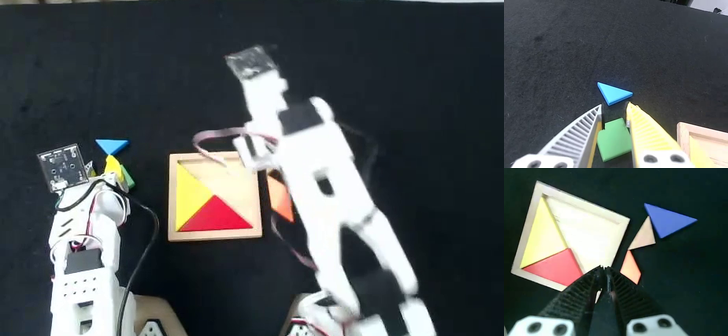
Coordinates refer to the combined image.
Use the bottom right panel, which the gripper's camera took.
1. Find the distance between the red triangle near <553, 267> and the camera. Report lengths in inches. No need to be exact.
Somewhere near 8 in.
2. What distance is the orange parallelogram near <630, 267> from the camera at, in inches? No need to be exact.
Roughly 8 in from the viewpoint.
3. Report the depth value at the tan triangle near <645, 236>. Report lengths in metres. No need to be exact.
The depth is 0.20 m.
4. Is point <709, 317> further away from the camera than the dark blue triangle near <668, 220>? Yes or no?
yes
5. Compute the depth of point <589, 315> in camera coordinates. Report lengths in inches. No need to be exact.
Its depth is about 4 in.
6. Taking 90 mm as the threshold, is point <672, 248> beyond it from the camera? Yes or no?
yes
